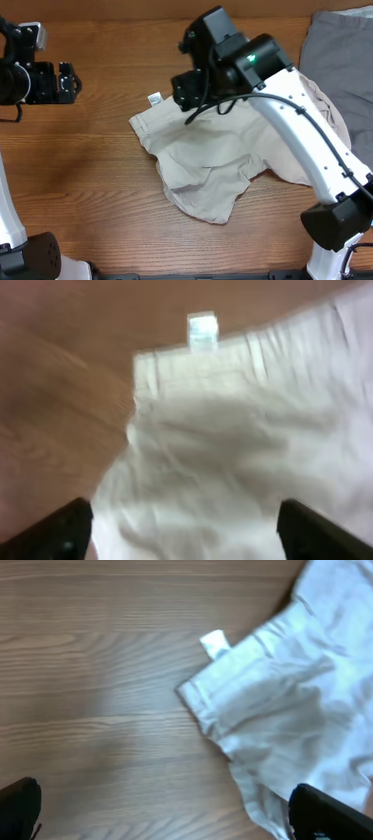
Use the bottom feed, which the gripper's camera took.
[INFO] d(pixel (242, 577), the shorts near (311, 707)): 10 inches.
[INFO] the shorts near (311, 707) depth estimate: 18 inches.
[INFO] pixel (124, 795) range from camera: 15 inches.
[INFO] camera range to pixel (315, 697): 18 inches.
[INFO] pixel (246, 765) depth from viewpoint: 17 inches.
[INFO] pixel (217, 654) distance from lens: 17 inches.
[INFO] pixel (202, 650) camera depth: 17 inches.
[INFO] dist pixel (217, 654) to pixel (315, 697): 7 inches.
